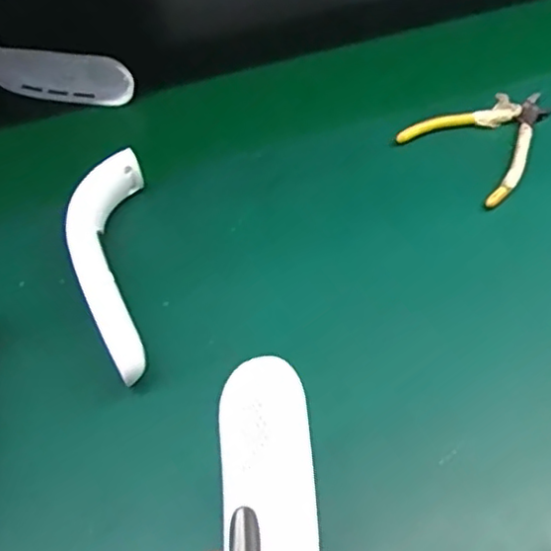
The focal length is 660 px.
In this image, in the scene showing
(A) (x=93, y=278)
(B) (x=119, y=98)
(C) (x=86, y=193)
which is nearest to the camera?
(A) (x=93, y=278)

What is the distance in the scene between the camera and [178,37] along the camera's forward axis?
1.367 metres

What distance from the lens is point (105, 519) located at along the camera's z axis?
441 millimetres

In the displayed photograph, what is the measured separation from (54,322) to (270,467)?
0.250 metres

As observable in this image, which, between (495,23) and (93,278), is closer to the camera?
(93,278)

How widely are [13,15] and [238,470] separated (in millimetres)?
837

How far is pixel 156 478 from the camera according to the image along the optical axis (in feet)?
1.488

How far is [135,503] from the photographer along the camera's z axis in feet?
1.469

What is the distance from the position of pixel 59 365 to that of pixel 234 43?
3.815 ft

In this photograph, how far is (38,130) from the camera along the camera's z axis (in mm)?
638

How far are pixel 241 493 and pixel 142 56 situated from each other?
1.209 metres

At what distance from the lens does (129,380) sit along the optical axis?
42.8 cm

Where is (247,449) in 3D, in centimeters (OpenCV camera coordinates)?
(-1.3, 8.1, 31.5)

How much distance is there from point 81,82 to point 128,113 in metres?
0.058

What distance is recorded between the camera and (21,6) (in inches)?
35.07

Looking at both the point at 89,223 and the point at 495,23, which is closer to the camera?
the point at 89,223

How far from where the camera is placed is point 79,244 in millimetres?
464

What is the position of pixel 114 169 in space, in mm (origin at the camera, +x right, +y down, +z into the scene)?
(-130, -86, 531)

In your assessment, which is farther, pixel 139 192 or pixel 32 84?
pixel 32 84

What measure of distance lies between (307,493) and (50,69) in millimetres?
523

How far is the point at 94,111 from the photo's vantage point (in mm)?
669

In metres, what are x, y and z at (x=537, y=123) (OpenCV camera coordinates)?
(0.241, -0.139, 0.589)

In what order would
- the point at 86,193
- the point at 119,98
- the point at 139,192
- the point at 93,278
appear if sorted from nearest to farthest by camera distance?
the point at 93,278 < the point at 86,193 < the point at 139,192 < the point at 119,98
